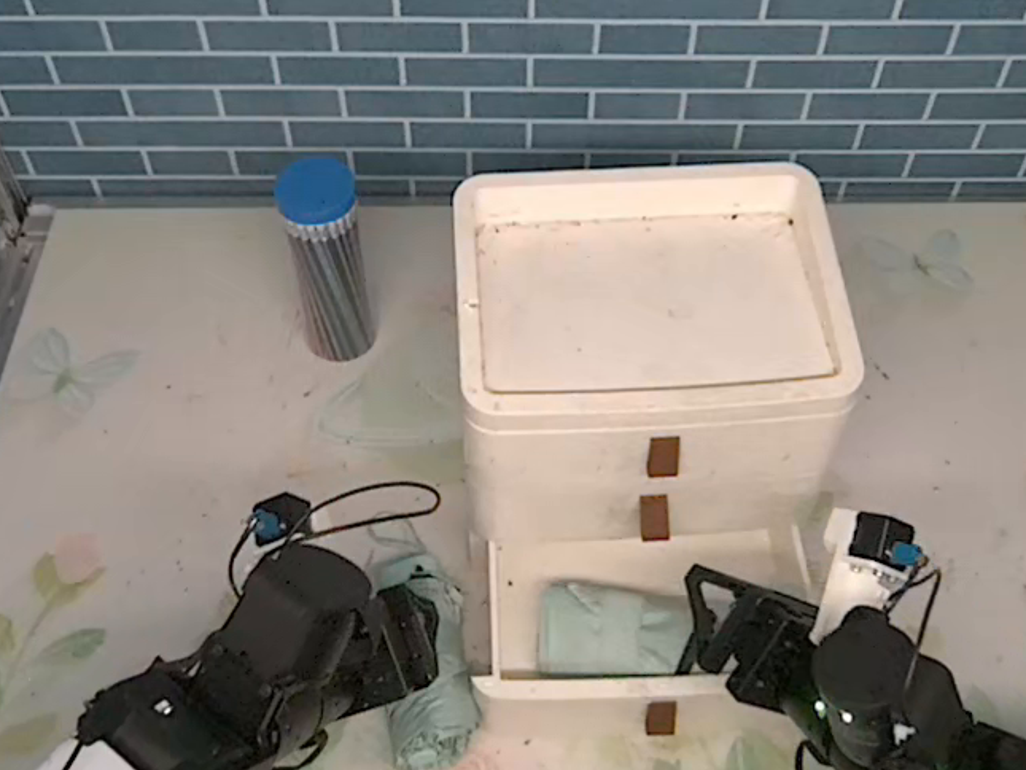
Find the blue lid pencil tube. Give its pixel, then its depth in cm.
(315, 198), 96.1 cm
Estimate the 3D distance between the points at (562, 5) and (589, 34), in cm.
4.3
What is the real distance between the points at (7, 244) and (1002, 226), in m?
1.062
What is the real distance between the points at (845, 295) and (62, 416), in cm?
70.3
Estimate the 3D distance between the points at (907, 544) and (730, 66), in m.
0.554
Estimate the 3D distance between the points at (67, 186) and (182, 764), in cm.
83.0
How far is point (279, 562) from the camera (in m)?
0.650
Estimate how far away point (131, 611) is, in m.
0.954
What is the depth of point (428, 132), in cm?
120.1
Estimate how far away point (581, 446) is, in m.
0.806
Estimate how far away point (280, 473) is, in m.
1.038
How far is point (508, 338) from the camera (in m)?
0.818
